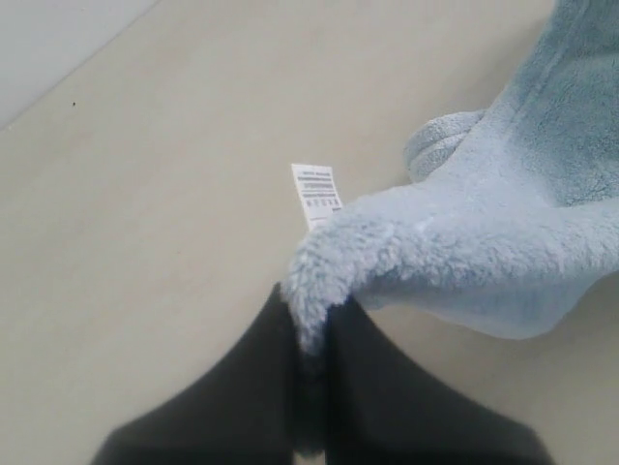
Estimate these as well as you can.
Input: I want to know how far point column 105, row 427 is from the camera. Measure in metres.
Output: around 0.386 metres
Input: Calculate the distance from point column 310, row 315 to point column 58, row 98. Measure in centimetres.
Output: around 58.1 centimetres
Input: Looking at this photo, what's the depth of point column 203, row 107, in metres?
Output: around 0.479 metres
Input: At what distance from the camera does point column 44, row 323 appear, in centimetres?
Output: around 45.2 centimetres
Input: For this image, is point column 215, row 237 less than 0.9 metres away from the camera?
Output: yep
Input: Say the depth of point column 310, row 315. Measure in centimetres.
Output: around 10.3 centimetres
